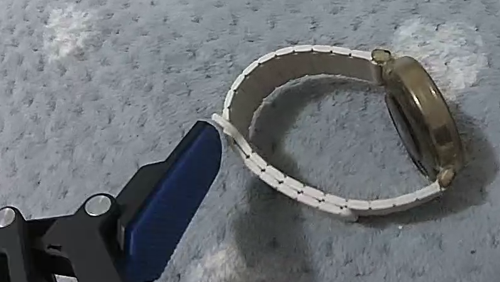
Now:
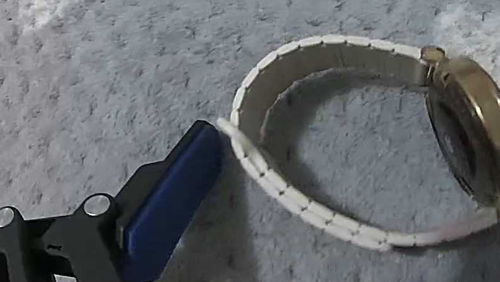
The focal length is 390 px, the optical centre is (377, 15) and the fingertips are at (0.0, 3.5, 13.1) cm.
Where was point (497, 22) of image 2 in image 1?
[450, 32]
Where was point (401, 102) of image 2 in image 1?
[366, 102]
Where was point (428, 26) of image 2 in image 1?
[388, 39]
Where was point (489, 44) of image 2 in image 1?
[442, 50]
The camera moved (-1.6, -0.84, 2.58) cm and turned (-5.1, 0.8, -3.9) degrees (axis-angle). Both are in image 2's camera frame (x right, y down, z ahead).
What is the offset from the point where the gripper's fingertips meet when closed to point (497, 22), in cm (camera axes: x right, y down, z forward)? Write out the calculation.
Same point in image 1: (450, 32)
Lens distortion: small
With the camera's turn undone = (450, 32) rotated by (5.1, -0.8, 3.9) degrees = (444, 2)
Shift in x = 444 - 497 = -53 px
Pixels from centre = 444 - 377 = 67 px
Depth = (focal length * move right - pixels from centre * move ahead) / shift = (390 * (-1.6) - 67 * 2.58) / (-53) = (-624 - 172.86) / (-53) = -796.86 / (-53) = 15.0 cm
Right of the camera ≈ 4.8 cm
Down from the camera ≈ 0.3 cm
From the fingertips = (right, down, depth) - fingertips = (4.8, 0.3, 15.0) - (0.0, 3.5, 13.1) = (4.8, -3.2, 1.9) cm
Between the fingers? no
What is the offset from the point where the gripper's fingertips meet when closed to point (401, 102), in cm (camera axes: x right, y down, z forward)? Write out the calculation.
Same point in image 1: (366, 102)
Lens distortion: small
With the camera's turn undone = (366, 102) rotated by (5.1, -0.8, 3.9) degrees = (356, 65)
Shift in x = 356 - 401 = -45 px
Pixels from centre = 356 - 377 = -21 px
Depth = (focal length * move right - pixels from centre * move ahead) / shift = (390 * (-1.6) - (-21) * 2.58) / (-45) = (-624 - (-54.18)) / (-45) = -569.82 / (-45) = 12.7 cm
Right of the camera = (x - centre x) * depth / focal length = (401 - 377) * 12.7 / 390 = 0.8 cm
Down from the camera = (y - centre y) * depth / focal length = (102 - 15) * 12.7 / 390 = 2.8 cm
From the fingertips = (right, down, depth) - fingertips = (0.8, 2.8, 12.7) - (0.0, 3.5, 13.1) = (0.8, -0.7, -0.4) cm
Between the fingers? yes
